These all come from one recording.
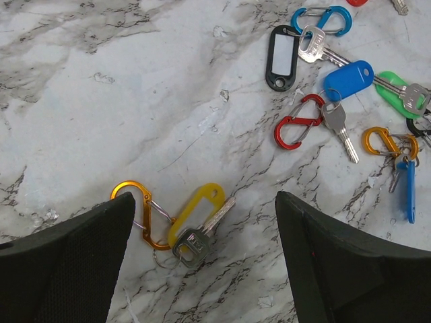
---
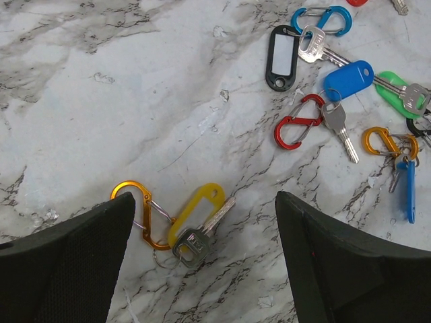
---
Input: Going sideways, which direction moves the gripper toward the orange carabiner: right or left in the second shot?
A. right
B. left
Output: B
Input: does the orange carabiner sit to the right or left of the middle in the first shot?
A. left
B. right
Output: A
